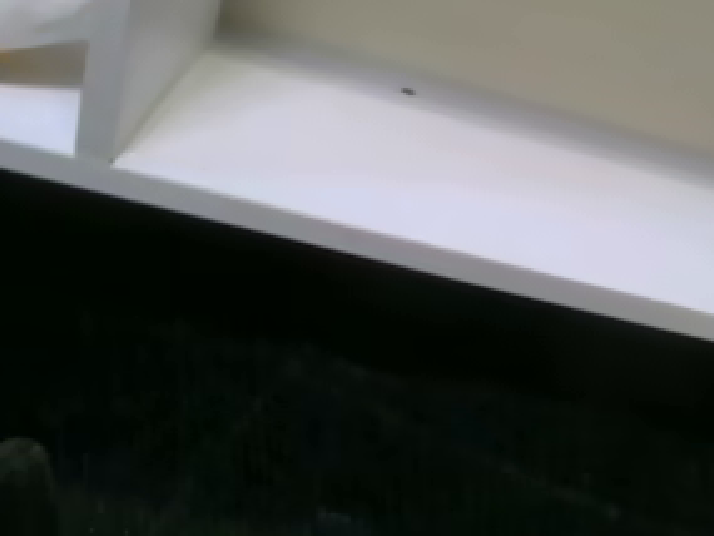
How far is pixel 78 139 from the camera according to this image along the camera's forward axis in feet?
1.033

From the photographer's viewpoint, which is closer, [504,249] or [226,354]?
[504,249]

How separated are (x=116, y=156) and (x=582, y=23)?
0.983ft

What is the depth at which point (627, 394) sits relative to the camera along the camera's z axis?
1.406 ft

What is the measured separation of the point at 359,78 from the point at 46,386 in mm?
236

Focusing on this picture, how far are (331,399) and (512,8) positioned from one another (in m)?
0.263

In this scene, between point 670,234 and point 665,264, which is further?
point 670,234

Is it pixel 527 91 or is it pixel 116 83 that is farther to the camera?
pixel 527 91

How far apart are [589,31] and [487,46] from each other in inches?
2.52

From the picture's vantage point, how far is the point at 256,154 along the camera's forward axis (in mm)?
355

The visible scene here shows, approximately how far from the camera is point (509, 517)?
337 millimetres

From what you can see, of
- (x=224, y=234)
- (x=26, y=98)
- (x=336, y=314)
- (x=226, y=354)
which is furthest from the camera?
(x=224, y=234)

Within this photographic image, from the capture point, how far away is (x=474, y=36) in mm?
494

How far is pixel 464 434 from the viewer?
37.4 cm

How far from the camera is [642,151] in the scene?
19.14 inches

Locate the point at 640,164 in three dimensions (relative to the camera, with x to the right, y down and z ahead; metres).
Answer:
(0.167, -0.061, 0.466)

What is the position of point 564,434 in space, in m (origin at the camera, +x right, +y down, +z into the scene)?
(0.100, 0.079, 0.389)

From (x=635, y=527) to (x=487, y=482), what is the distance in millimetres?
67

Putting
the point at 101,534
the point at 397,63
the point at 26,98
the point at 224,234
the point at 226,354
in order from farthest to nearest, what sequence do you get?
the point at 397,63
the point at 224,234
the point at 226,354
the point at 26,98
the point at 101,534

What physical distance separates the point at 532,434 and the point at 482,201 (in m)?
0.112

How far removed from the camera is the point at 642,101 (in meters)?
0.507

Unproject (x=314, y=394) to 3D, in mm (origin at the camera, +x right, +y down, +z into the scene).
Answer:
(-18, 56, 376)

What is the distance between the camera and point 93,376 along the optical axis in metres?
0.356
